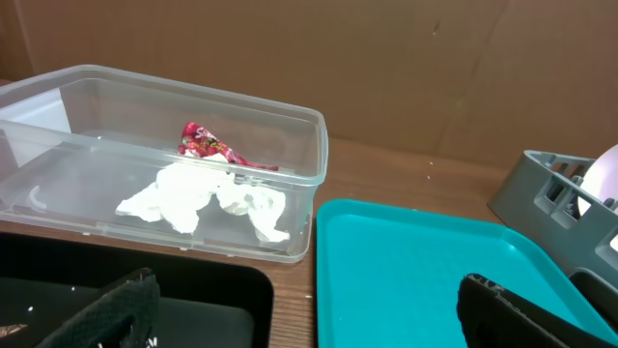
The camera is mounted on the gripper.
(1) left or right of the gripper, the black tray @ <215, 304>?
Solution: Confirmed: left.
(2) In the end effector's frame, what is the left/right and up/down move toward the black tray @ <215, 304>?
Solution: Go 78 millimeters left and 139 millimeters down.
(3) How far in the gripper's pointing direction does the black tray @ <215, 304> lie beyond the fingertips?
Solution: The black tray @ <215, 304> is 116 millimeters ahead.
